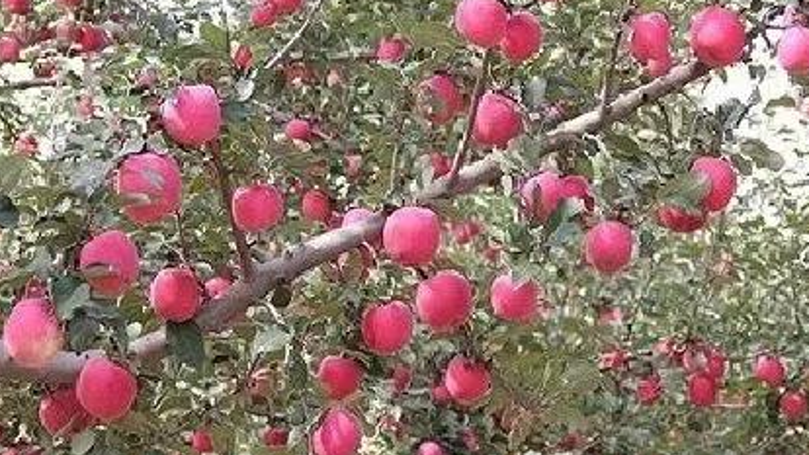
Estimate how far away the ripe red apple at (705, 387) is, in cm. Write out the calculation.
Edges: (703, 372), (703, 407)
True size ~ 12.5 cm
Apparent size = 407 - 372 = 35 px
Focal length ~ 1470 px
Distance = focal length * true size / apparent size = 1470 * 12.5 / 35 = 525.0 cm
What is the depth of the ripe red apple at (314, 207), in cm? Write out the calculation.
Edges: (316, 188), (316, 222)
True size ~ 7.8 cm
Apparent size = 222 - 188 = 34 px
Distance = focal length * true size / apparent size = 1470 * 7.8 / 34 = 337.2 cm
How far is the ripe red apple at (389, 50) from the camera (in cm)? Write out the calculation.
Edges: (375, 50), (407, 50)
True size ~ 7.5 cm
Apparent size = 407 - 375 = 32 px
Distance = focal length * true size / apparent size = 1470 * 7.5 / 32 = 344.5 cm
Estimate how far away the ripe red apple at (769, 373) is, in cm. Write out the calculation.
Edges: (769, 354), (769, 387)
True size ~ 12.9 cm
Apparent size = 387 - 354 = 33 px
Distance = focal length * true size / apparent size = 1470 * 12.9 / 33 = 574.6 cm
